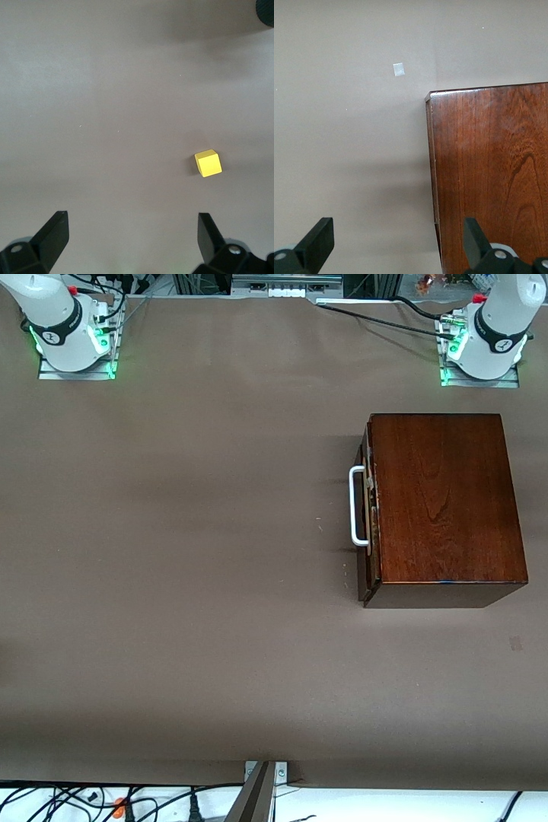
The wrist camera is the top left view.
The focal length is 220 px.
> How far should the end effector advance along its axis to be level with the block @ (x=207, y=164)?
A) 38 centimeters B) 80 centimeters C) 117 centimeters D) 55 centimeters
A
> how far is the block @ (x=207, y=164) off the gripper centerline, left or right?
A) 16 centimeters to the left B) 16 centimeters to the right
B
